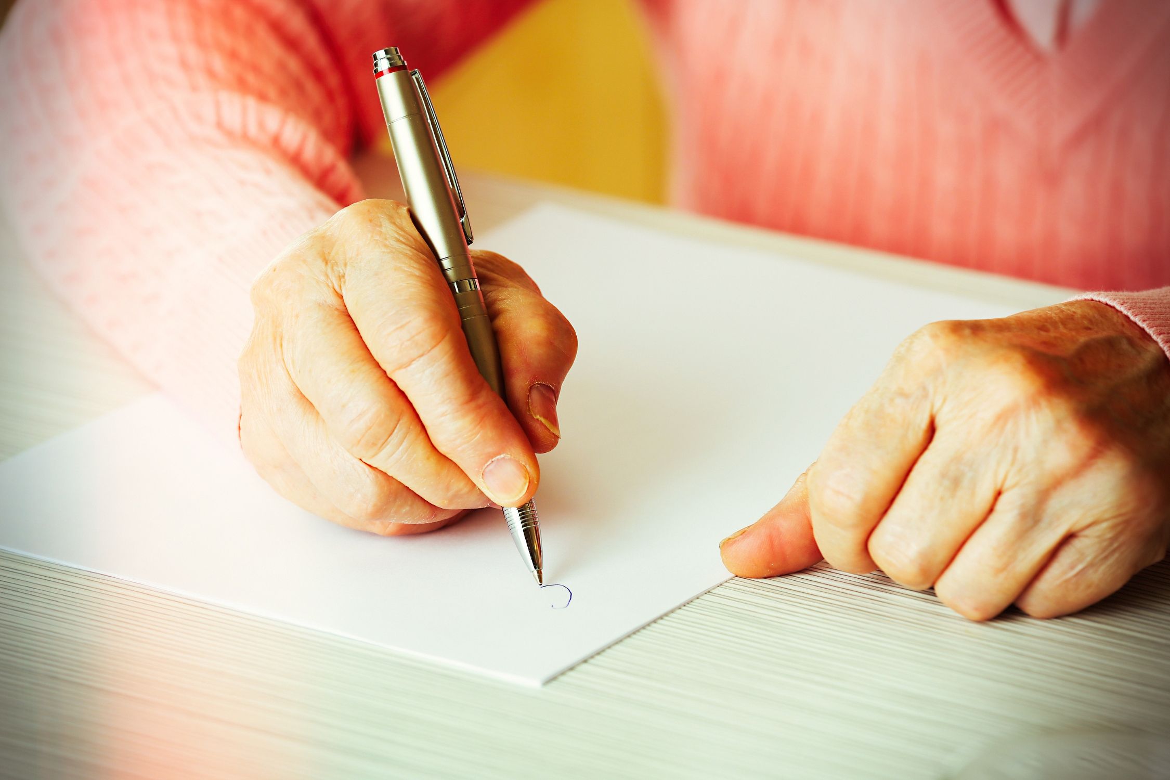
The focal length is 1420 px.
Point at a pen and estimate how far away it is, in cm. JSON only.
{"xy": [443, 238], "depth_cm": 33.1}
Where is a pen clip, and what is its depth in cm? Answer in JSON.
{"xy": [443, 153], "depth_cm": 33.7}
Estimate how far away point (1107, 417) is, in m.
0.297
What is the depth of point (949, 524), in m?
0.296
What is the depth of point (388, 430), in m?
0.314
